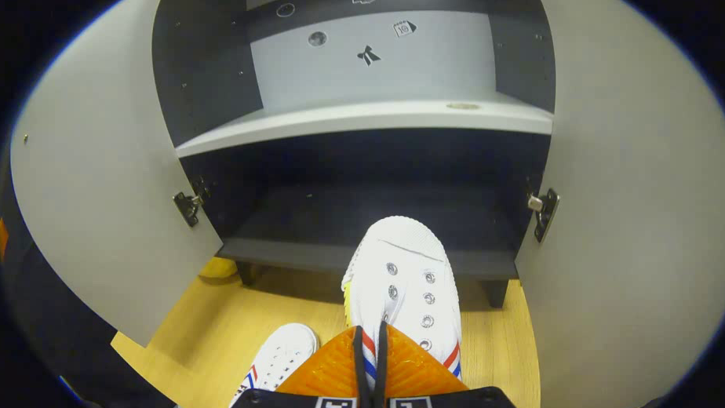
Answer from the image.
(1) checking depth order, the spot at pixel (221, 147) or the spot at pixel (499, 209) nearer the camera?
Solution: The spot at pixel (221, 147).
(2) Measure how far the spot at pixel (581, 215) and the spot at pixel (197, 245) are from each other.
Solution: Around 47.1 cm, point to point.
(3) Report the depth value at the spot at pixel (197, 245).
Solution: I'd say 32.4 cm.
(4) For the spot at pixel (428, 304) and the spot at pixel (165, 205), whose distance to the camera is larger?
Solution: The spot at pixel (165, 205) is the farther one.
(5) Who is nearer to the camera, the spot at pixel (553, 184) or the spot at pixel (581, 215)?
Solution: That's the spot at pixel (581, 215).
